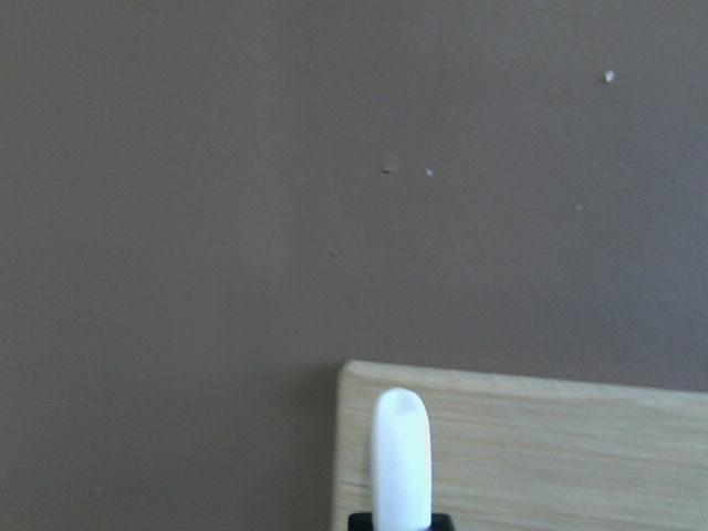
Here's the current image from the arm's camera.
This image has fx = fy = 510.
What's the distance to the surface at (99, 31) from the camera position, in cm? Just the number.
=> 22.4
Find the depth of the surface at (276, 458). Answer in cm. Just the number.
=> 21.0
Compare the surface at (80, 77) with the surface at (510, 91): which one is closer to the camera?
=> surface at (510, 91)
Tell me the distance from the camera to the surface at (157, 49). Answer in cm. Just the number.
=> 21.9
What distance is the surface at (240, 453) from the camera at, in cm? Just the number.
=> 21.2
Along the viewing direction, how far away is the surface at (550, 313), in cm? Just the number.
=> 19.1
